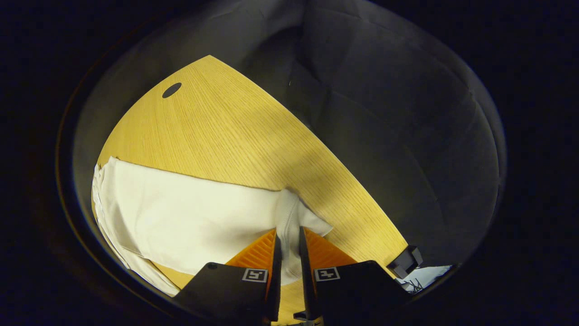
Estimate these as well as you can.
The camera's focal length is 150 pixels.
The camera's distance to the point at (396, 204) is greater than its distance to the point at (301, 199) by 13 inches.
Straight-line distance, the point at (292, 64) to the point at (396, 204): 32 inches.
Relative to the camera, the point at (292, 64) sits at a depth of 19 inches.
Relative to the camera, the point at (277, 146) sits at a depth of 6 inches.
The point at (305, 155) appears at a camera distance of 6 inches.
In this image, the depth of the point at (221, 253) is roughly 5 inches.
